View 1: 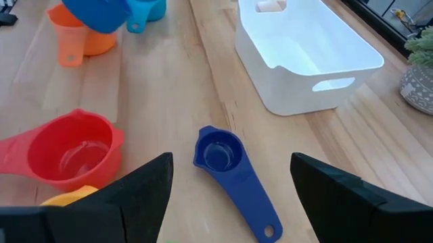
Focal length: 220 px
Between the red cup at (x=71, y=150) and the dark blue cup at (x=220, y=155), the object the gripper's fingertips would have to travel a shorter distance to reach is the dark blue cup.
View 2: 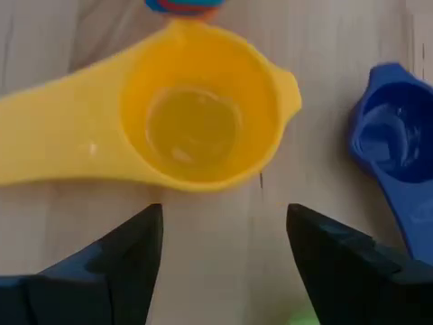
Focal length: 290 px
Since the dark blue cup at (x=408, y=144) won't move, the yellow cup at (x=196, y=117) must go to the right in the image to meet it.
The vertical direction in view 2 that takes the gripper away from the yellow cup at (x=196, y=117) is down.
